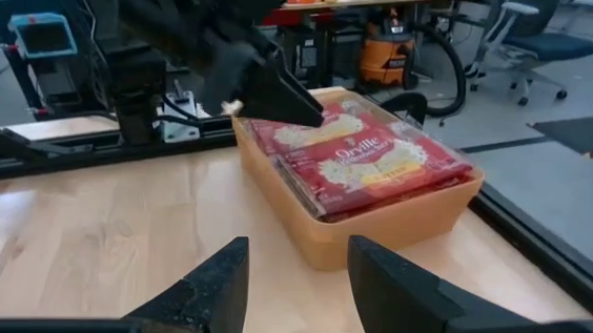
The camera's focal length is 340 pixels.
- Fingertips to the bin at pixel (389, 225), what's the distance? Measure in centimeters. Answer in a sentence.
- From the end effector fingertips to the bin at pixel (389, 225) it is 20.6 centimetres.
